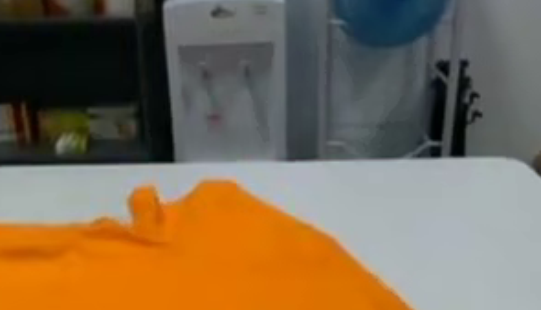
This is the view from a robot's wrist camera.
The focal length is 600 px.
Distance of the surface at column 138, row 145 from the lens?
A. 1.8 m
B. 6.1 m
C. 2.6 m
D. 4.0 m
A.
Could you tell me how far apart the surface at column 17, row 107 and the surface at column 138, row 145 really are?
A. 0.4 m
B. 0.7 m
C. 0.3 m
A.
Give the depth of the surface at column 165, row 184 relative to the camera.
A. 0.3 m
B. 0.6 m
C. 0.4 m
D. 0.9 m
B.
How far does the surface at column 268, row 54 sit from the surface at column 165, row 184?
A. 0.7 m
B. 0.9 m
C. 1.3 m
D. 0.5 m
B.
